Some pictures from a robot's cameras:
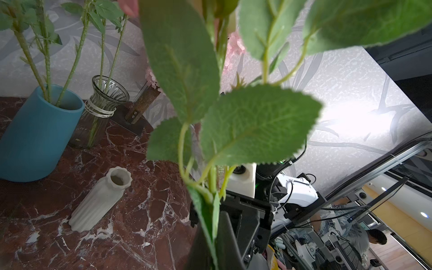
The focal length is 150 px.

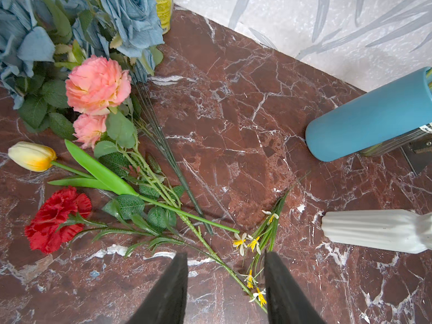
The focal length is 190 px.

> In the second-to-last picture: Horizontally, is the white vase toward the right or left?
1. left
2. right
1
